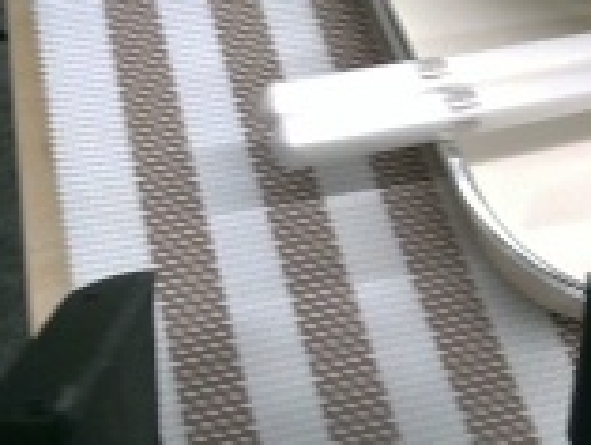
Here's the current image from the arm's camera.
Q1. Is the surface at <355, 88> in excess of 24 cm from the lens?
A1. No

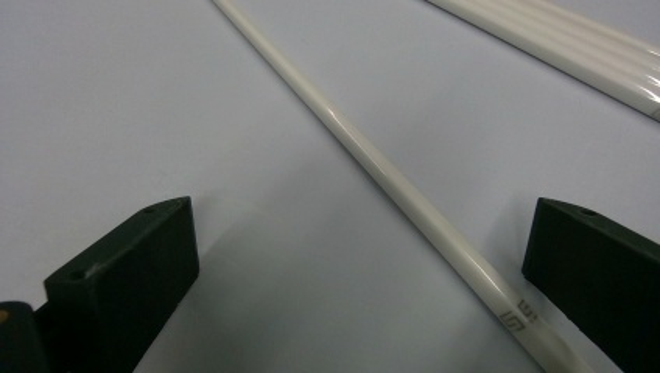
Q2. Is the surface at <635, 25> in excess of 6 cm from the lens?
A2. Yes

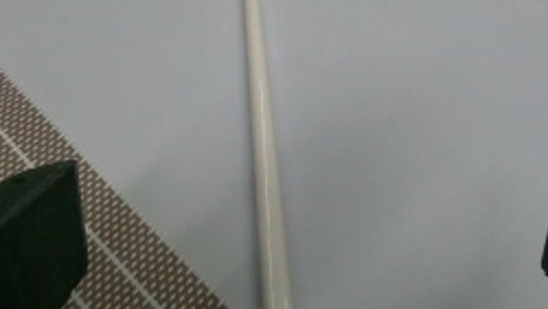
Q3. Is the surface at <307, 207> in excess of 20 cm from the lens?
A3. No

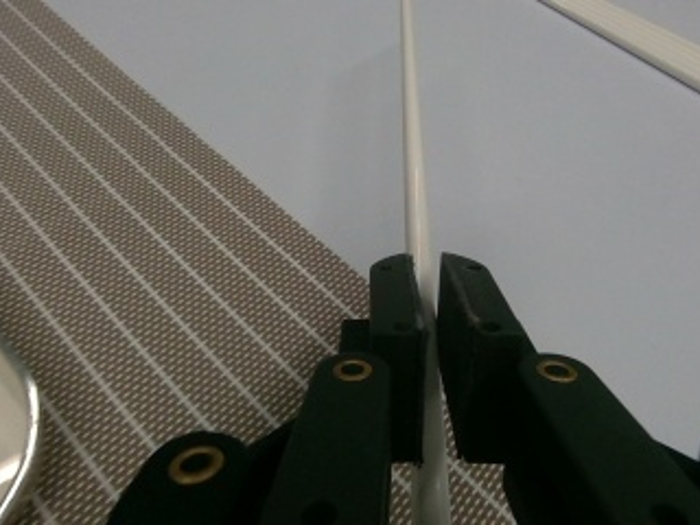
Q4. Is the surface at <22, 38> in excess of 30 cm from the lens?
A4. No

